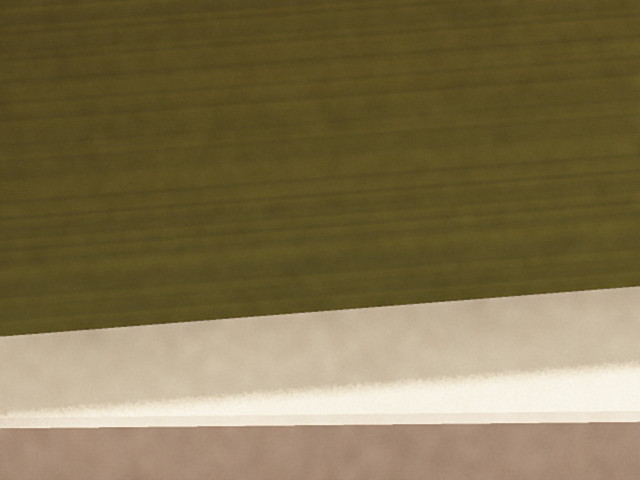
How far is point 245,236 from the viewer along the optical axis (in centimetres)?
39.6

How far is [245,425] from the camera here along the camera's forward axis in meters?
0.35

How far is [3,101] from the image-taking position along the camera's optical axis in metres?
0.38

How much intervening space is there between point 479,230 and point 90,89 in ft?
0.39

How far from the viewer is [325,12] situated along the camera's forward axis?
0.37 m

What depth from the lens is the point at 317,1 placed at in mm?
372

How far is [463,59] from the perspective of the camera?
380 millimetres

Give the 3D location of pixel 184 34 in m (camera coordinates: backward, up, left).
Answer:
(-0.373, 0.057, 0.037)

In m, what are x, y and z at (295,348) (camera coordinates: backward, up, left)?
(-0.385, -0.031, 0.007)

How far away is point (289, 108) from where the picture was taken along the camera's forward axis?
1.255 ft

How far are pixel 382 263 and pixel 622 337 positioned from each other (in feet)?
0.24

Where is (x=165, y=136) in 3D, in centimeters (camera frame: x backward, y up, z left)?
(-38.3, 2.9, 4.4)

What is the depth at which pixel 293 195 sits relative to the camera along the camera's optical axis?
39.2 cm

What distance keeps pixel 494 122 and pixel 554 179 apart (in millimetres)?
26

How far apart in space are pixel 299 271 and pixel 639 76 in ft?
0.37

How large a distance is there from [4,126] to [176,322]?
0.252ft

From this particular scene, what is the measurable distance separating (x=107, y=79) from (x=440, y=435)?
13.4cm

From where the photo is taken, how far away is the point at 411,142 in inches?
15.30

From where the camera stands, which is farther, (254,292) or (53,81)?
(254,292)
